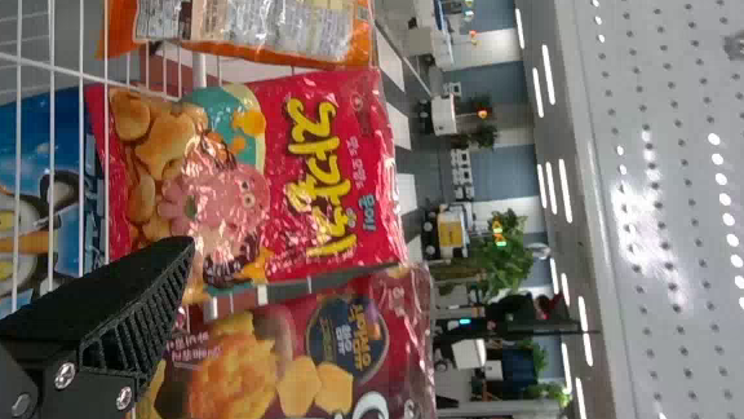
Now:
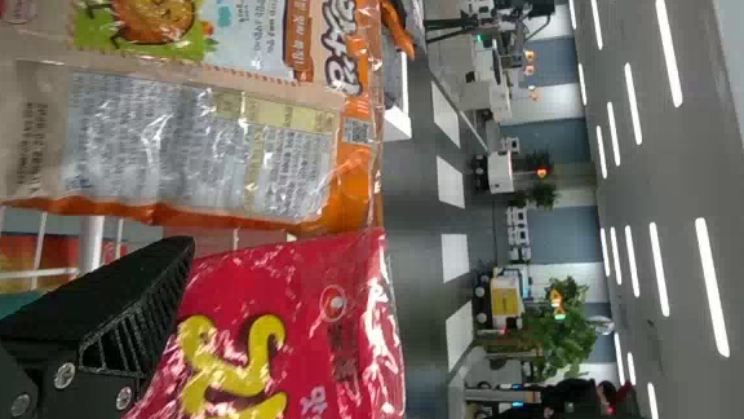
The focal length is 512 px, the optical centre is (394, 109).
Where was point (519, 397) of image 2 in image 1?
[466, 313]
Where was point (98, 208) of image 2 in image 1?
[236, 50]
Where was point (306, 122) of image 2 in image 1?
[337, 6]
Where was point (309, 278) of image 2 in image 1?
[343, 89]
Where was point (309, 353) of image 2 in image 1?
[347, 121]
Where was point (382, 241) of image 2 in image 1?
[378, 73]
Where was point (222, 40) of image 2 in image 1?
out of view
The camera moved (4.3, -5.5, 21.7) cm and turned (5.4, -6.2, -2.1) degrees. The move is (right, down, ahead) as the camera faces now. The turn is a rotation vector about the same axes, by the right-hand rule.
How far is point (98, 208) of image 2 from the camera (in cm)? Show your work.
Same point in image 1: (236, 50)
Lens distortion: small
Corrected for the turn = (236, 50) rotated by (-5.4, 6.2, 2.1) degrees = (297, 95)
Disparity in x = 297 − 98 = 199 px
Pixels from centre = 297 − 394 = -97 px
Depth = (focal length × move right − pixels from centre × move ahead) ÷ disparity = (512 × 4.3 − (-97) × 21.7) ÷ 199 = (2201.6 − (-2104.9)) ÷ 199 = 4306.5 ÷ 199 = 21.6 cm
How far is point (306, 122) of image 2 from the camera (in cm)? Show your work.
Same point in image 1: (337, 6)
Lens distortion: small
Corrected for the turn = (337, 6) rotated by (-5.4, 6.2, 2.1) degrees = (396, 55)
Disparity in x = 396 − 306 = 90 px
Pixels from centre = 396 − 394 = 2 px
Depth = (focal length × move right − pixels from centre × move ahead) ÷ disparity = (512 × 4.3 − 2 × 21.7) ÷ 90 = (2201.6 − 43.4) ÷ 90 = 2158.2 ÷ 90 = 24.0 cm
